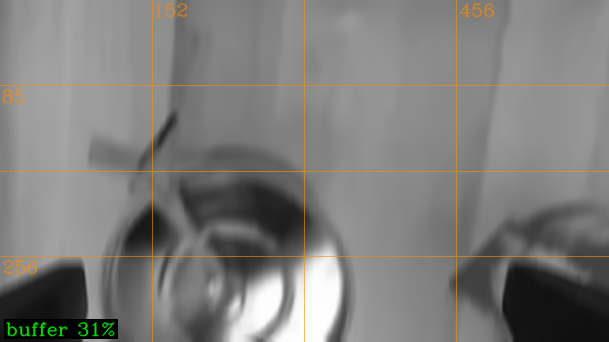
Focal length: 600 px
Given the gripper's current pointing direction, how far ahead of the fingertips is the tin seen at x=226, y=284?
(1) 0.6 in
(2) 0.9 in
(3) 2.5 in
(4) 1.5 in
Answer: (3) 2.5 in
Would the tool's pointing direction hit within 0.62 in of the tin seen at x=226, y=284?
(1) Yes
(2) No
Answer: (2) No
